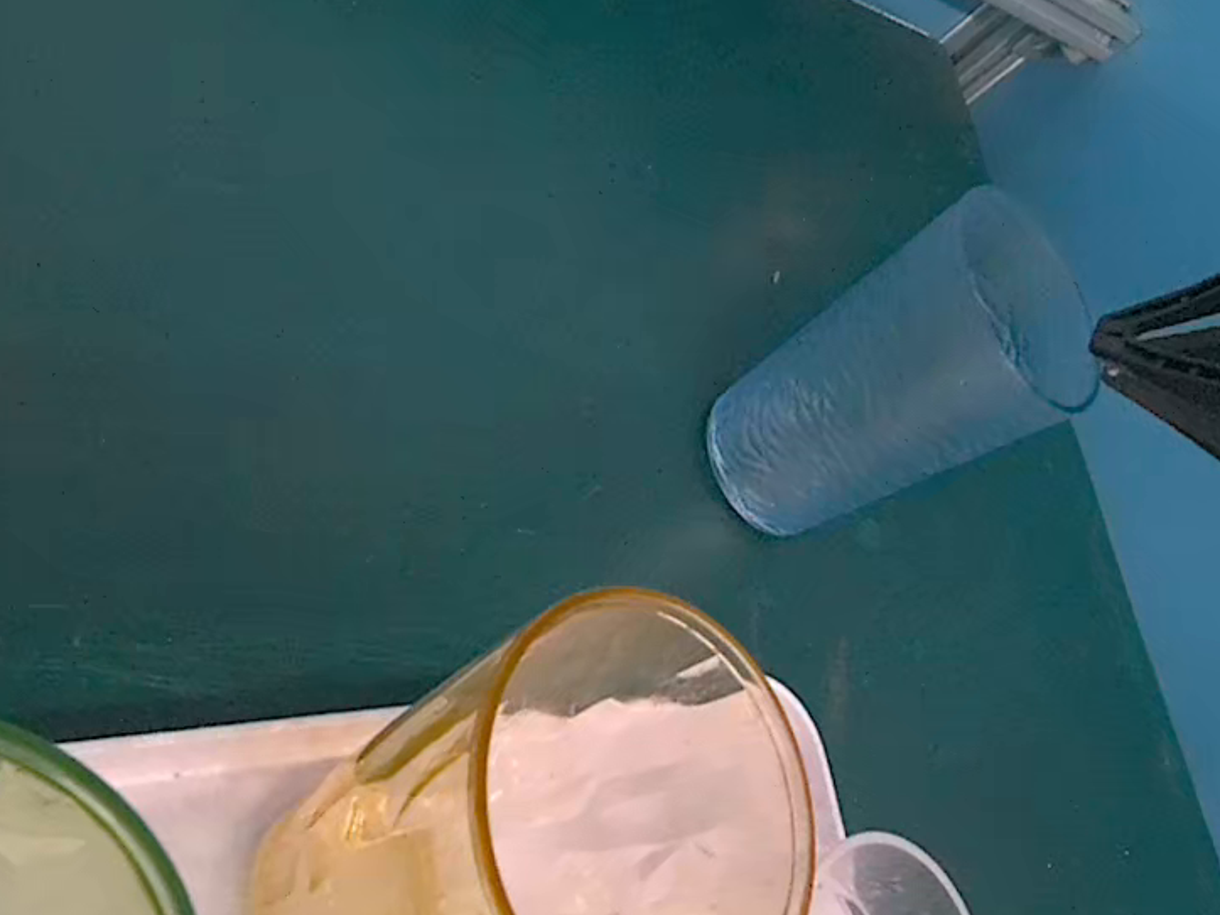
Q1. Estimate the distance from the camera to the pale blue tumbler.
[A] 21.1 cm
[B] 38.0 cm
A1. [B] 38.0 cm

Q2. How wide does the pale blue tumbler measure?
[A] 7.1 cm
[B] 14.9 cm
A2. [A] 7.1 cm

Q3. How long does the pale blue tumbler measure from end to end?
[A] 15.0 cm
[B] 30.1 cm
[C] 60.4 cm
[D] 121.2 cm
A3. [A] 15.0 cm

